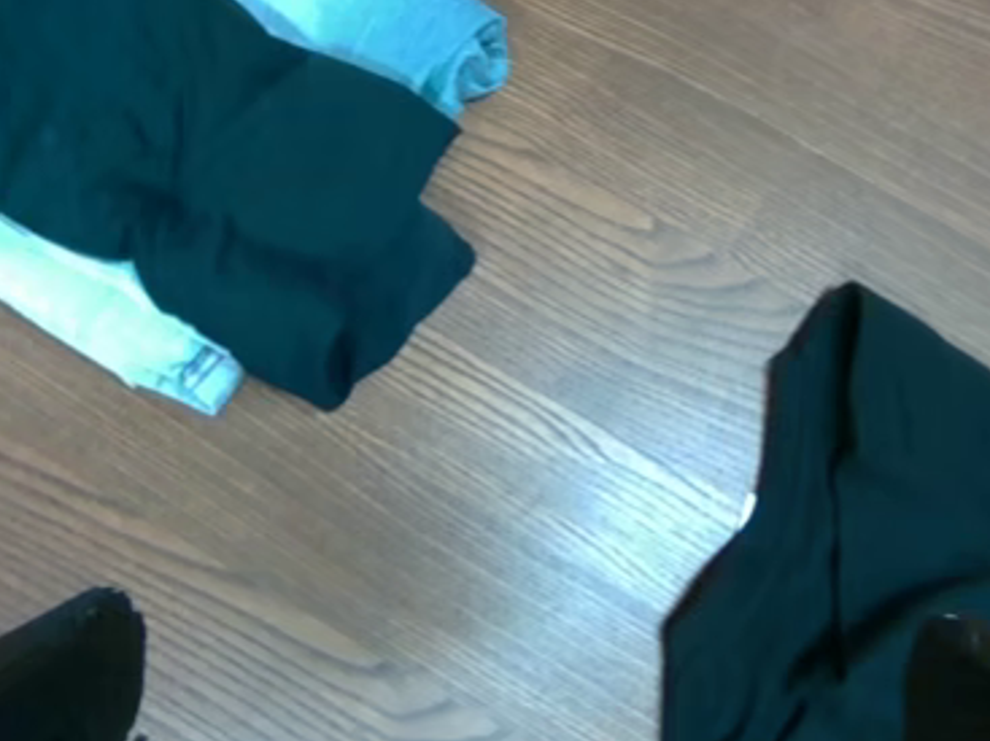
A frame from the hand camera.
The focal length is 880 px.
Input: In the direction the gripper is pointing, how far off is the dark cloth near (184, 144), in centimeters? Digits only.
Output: 37
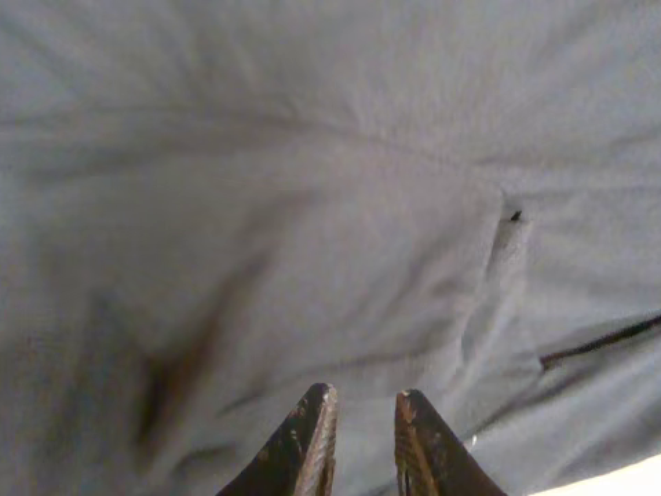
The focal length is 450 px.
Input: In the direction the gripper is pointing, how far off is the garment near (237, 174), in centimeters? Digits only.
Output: 11
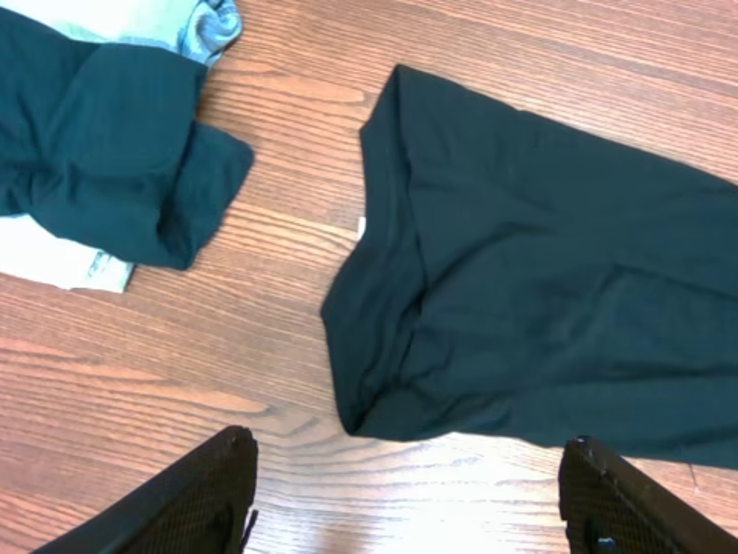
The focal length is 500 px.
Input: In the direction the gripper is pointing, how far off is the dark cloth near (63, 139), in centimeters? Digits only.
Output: 31
